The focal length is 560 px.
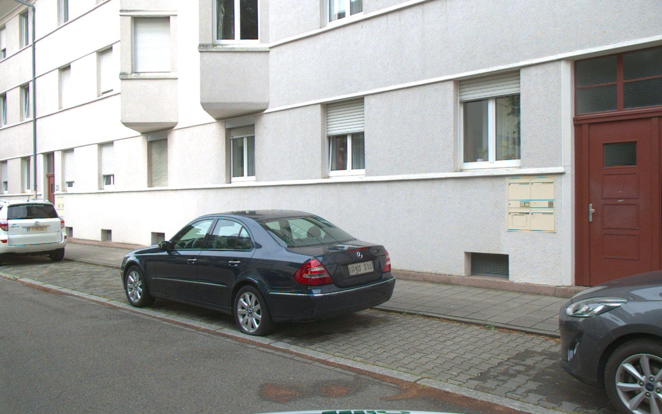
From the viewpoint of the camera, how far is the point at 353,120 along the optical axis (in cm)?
1125

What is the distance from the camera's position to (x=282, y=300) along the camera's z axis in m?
6.46

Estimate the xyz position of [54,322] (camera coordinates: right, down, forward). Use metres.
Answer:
(-3.95, 1.58, 7.81)

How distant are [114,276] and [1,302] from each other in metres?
3.06

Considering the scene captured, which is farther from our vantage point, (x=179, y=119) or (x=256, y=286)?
(x=179, y=119)

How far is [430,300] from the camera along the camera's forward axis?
8.32 m

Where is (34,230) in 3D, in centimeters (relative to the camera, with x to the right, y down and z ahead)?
(-806, 69, 1486)

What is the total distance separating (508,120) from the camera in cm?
950

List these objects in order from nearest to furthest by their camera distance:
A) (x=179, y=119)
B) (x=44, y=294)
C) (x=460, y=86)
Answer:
(x=460, y=86) < (x=44, y=294) < (x=179, y=119)

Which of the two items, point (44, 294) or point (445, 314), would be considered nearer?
point (445, 314)

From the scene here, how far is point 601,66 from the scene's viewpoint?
30.5 feet

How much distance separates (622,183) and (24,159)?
24484mm

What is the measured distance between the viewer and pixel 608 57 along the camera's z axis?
7994 millimetres

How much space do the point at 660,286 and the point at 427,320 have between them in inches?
146

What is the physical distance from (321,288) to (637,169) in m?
4.79

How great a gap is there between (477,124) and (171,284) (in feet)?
23.4

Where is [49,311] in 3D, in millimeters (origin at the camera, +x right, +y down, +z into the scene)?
(-4370, 1558, 8471)

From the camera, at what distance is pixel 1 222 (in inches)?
581

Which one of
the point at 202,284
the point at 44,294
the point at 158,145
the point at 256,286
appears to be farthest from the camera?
the point at 158,145

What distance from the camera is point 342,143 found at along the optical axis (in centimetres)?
1212

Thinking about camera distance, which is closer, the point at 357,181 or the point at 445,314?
the point at 445,314

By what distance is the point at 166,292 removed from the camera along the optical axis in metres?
8.18

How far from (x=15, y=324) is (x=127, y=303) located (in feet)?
5.78
